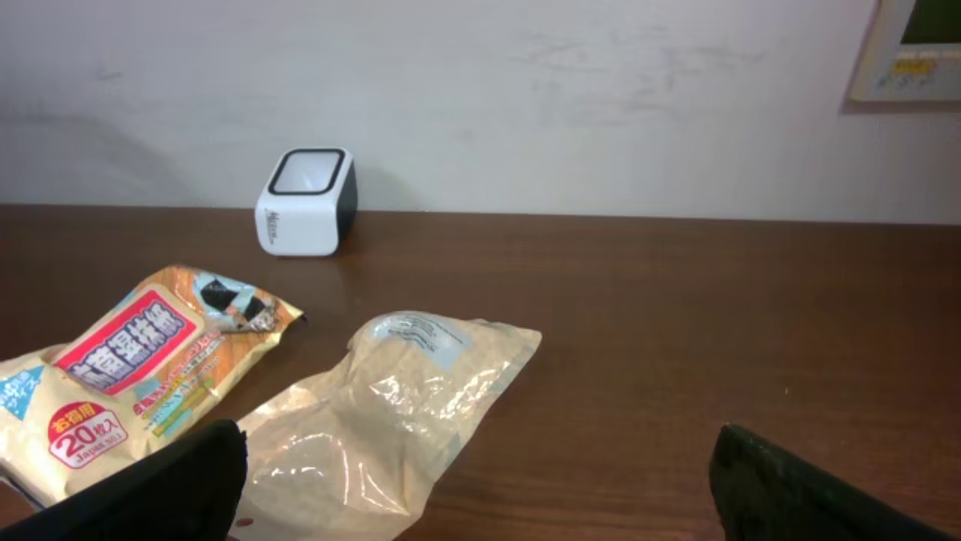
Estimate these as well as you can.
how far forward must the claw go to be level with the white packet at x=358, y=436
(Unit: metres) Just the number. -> 0.148
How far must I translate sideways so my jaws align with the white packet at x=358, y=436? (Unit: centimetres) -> 7.1 left
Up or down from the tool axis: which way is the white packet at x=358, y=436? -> down
